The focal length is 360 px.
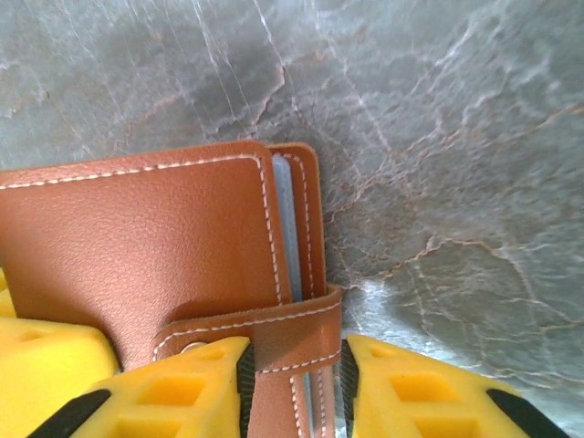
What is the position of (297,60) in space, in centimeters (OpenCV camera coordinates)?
(0.1, -4.0, 9.1)

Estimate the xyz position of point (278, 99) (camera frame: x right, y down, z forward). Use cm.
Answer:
(-0.5, -3.2, 9.8)

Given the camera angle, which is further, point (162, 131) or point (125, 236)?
point (162, 131)

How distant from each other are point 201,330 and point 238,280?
15 millimetres

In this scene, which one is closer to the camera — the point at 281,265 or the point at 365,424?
the point at 365,424

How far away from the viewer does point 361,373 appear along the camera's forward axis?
0.07 metres

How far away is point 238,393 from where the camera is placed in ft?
0.26

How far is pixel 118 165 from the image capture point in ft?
0.26

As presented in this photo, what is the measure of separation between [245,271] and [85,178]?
0.136 feet

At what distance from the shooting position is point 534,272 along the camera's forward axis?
0.08 m

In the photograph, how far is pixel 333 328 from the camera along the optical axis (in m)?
0.09

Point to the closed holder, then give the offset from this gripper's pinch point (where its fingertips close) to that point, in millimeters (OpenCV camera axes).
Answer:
(137, 246), offset (-38, -28, -10)

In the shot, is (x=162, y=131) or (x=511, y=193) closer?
(x=511, y=193)

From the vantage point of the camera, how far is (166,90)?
0.396 ft

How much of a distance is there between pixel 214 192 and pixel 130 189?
0.061 feet

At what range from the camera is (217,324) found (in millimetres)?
85

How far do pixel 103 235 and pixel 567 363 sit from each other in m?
0.11

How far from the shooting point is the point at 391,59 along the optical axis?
0.08 metres
